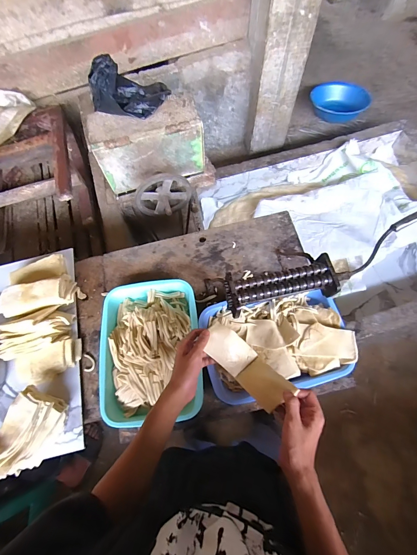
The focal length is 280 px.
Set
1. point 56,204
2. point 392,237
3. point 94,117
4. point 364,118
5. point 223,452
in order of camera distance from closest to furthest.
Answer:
point 223,452
point 94,117
point 56,204
point 392,237
point 364,118

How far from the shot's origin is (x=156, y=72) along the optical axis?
4.668 ft

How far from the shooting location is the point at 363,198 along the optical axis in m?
1.582

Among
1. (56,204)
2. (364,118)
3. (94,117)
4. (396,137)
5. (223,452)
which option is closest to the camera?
(223,452)

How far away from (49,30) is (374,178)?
1730 millimetres

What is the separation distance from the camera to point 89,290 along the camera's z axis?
2.409 feet

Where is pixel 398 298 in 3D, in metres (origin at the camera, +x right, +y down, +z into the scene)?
(1.024, 0.113, 1.520)

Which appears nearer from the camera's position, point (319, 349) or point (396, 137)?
point (319, 349)

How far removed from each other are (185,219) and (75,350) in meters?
0.718

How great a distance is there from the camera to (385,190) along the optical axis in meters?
1.581

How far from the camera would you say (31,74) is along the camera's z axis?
1.304 metres

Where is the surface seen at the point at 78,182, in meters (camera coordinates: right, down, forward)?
(-0.559, -0.407, 1.206)

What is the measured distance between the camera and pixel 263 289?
0.453 m

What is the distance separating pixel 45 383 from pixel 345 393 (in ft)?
4.536

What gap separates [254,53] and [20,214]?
1412 millimetres

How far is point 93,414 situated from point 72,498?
11.72 inches

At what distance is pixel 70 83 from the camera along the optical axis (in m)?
1.369

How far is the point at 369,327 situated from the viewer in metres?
1.309

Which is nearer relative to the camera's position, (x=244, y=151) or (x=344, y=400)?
(x=344, y=400)

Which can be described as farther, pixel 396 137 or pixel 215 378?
pixel 396 137

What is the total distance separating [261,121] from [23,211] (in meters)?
1.405

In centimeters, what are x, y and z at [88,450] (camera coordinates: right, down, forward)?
(-54.6, 78.9, 128.2)

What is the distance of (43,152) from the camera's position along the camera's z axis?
138.6 centimetres
